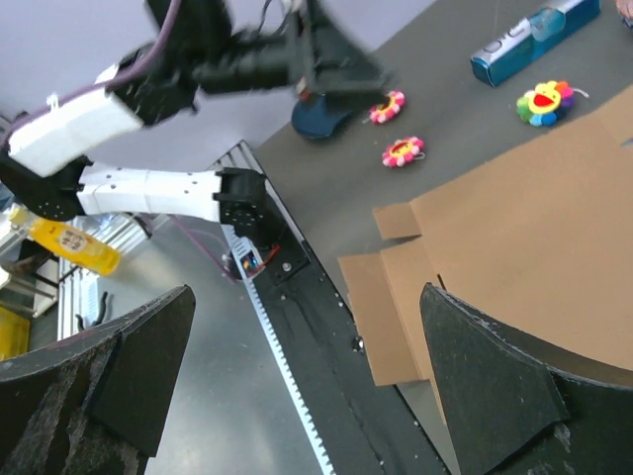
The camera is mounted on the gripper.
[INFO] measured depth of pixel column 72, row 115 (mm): 430
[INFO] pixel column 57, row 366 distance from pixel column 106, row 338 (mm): 17
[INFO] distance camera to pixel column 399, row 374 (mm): 455
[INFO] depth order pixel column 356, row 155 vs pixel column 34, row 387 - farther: pixel column 356, row 155
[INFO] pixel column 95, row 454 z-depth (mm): 83
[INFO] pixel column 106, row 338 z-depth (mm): 91
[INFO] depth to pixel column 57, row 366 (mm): 74
